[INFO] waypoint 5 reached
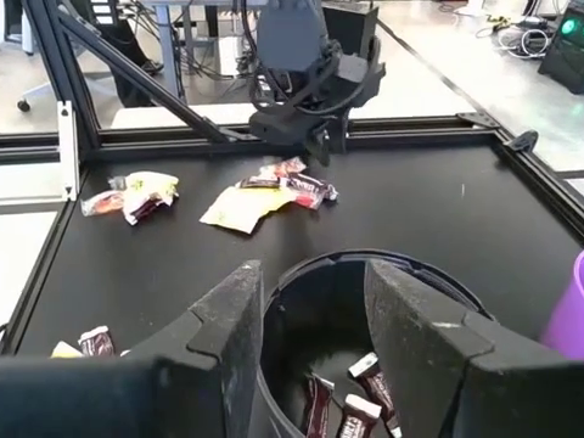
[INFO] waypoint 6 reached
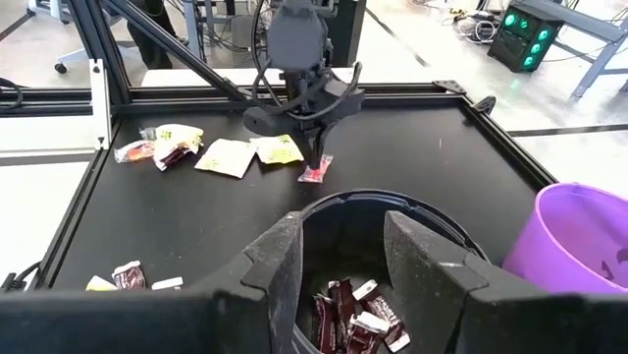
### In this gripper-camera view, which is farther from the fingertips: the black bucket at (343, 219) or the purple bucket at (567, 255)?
the purple bucket

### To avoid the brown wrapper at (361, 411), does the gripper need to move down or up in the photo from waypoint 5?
up

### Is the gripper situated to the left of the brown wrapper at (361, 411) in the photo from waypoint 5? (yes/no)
yes

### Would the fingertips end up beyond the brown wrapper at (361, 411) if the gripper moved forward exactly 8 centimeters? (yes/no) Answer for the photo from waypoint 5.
no

